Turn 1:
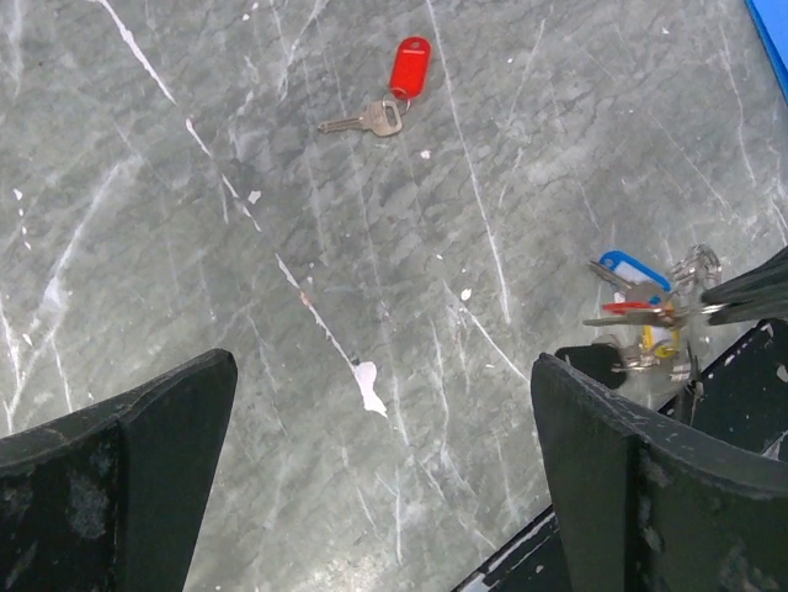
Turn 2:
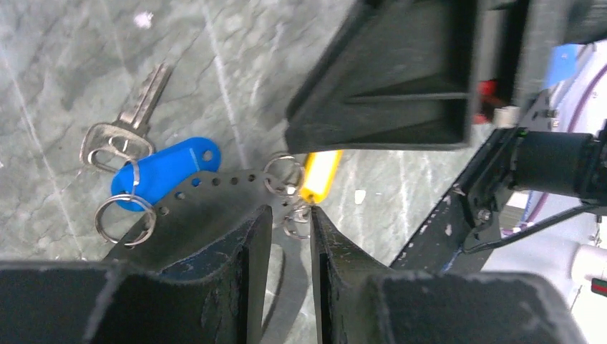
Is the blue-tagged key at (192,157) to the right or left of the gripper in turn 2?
left
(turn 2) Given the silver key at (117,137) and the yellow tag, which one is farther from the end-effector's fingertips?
silver key
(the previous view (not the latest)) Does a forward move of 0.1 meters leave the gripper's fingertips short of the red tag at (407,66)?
yes
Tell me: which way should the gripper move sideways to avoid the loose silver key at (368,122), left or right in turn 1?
right
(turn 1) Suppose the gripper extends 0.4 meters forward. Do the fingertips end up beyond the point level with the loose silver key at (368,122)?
yes
